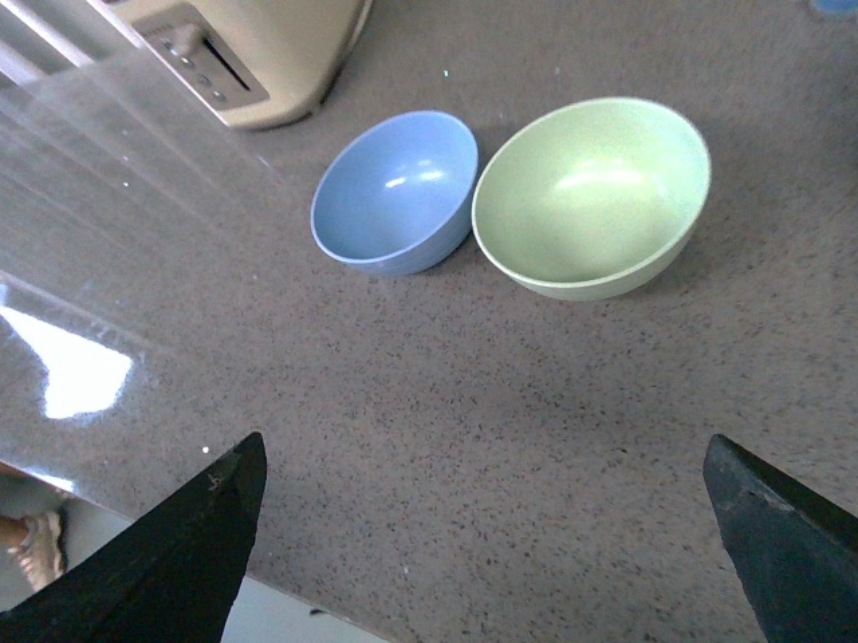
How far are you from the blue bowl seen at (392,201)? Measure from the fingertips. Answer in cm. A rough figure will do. 36 cm
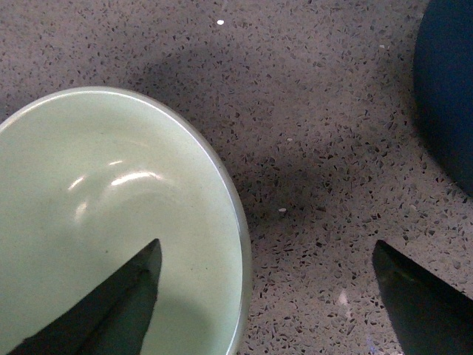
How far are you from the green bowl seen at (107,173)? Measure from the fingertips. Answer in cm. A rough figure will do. 9 cm
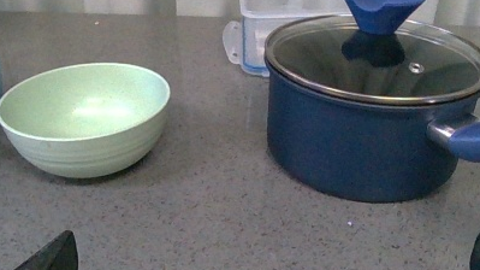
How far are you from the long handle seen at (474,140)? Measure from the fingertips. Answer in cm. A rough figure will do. 24 cm
